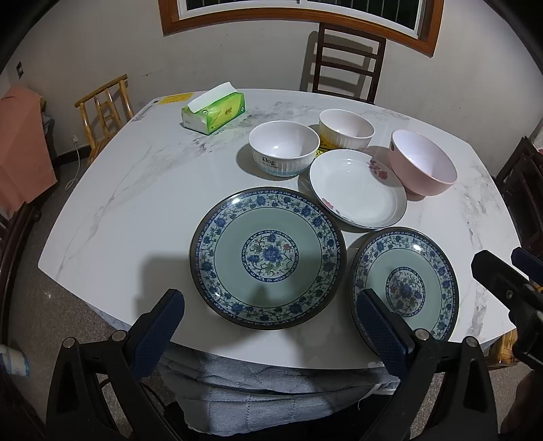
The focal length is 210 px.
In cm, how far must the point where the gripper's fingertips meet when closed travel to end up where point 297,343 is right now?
13.2

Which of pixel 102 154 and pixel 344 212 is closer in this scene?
pixel 344 212

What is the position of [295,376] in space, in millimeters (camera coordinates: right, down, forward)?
(32, 183, 214)

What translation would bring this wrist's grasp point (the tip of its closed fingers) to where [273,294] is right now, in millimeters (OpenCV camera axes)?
(4, 42, 111)

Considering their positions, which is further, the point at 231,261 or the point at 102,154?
the point at 102,154

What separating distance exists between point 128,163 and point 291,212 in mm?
395

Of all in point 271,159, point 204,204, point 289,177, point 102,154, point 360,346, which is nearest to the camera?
point 360,346

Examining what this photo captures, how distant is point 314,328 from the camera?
0.738 feet

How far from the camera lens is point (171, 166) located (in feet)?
1.218

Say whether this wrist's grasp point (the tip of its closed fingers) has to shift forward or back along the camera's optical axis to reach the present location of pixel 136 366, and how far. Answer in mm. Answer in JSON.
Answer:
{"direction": "back", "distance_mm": 78}

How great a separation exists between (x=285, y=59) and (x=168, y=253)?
115.1 centimetres

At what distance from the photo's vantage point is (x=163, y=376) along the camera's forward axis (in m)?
0.241

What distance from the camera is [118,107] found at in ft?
3.245

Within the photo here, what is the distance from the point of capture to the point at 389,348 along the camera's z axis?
0.067m

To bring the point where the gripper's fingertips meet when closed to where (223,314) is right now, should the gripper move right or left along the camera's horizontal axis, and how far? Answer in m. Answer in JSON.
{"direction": "left", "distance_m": 0.051}

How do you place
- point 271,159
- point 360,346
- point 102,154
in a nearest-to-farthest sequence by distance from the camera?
point 360,346 → point 271,159 → point 102,154

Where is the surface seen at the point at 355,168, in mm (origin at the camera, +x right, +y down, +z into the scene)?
(157, -115, 351)

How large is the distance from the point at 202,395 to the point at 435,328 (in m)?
0.329

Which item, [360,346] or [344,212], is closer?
[360,346]

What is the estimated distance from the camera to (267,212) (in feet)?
0.983

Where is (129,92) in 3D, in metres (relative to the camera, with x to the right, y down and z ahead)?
(-0.976, -0.959, 0.955)

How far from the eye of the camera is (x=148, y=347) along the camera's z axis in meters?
0.064

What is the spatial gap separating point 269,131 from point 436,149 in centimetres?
35.1

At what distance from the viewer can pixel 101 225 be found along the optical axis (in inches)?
11.89

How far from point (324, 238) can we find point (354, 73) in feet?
3.802

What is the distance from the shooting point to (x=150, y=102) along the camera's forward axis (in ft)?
1.916

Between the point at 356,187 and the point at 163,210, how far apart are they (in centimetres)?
33.2
